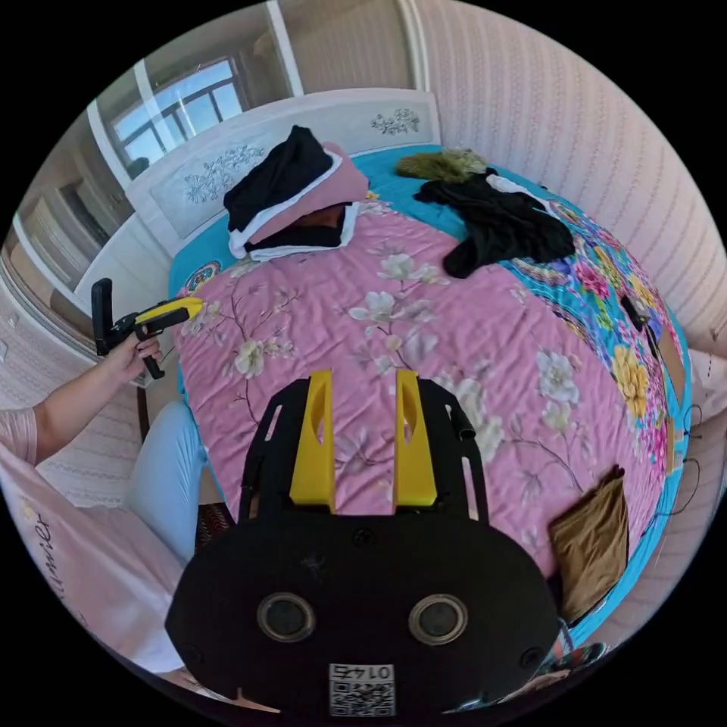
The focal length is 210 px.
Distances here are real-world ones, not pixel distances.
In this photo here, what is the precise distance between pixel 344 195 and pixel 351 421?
46.6cm

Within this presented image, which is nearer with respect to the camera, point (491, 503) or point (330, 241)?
point (491, 503)

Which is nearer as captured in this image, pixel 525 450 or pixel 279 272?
pixel 525 450

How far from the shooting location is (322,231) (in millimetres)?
437

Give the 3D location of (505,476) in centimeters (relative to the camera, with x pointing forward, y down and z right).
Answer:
(26.5, 16.2, 21.8)

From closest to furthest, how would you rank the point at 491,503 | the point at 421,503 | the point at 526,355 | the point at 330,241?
the point at 421,503
the point at 491,503
the point at 526,355
the point at 330,241

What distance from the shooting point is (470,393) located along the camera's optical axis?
32.1cm

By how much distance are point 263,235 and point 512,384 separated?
582 millimetres

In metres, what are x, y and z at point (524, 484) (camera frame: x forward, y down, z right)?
(0.254, 0.178, 0.253)

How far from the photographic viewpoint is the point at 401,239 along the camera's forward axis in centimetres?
47.7

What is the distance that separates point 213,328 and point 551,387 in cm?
73.1

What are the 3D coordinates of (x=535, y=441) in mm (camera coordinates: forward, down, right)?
(275, 115, 283)

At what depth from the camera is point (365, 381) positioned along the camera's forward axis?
348 millimetres

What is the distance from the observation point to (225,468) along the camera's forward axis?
320mm

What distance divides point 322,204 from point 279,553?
1.741 ft

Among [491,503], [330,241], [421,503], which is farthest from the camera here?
[330,241]

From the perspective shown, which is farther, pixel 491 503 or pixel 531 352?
pixel 531 352

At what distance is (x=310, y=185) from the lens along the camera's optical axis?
326mm

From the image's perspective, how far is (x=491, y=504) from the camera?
249 mm

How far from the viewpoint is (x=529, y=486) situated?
250 mm

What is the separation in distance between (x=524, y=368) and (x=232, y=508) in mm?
587

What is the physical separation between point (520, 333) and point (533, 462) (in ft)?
0.789

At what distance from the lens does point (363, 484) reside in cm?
28.6
